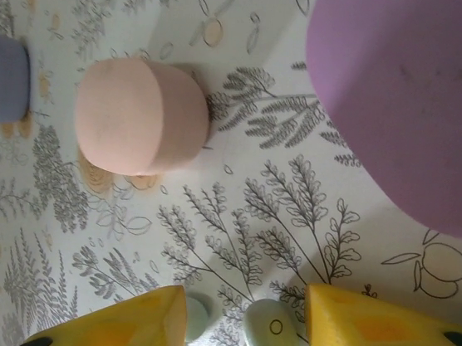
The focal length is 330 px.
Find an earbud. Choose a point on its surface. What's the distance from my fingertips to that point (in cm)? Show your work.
Where the fingertips would meet: pixel (245, 299), depth ≈ 9.3 cm
Earbud: pixel (271, 343), depth ≈ 9.3 cm
Forward = object depth − fingertip depth = 9.3 − 9.3 = 0.0 cm
Right of the fingertips ≈ 0.7 cm
Down from the fingertips ≈ 1.3 cm
Distance = √(forward² + right² + down²) = √(0.0² + 0.7² + 1.3²) = 1.5 cm
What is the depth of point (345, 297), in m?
0.080
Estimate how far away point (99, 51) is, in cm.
16.3
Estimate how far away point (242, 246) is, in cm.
11.3
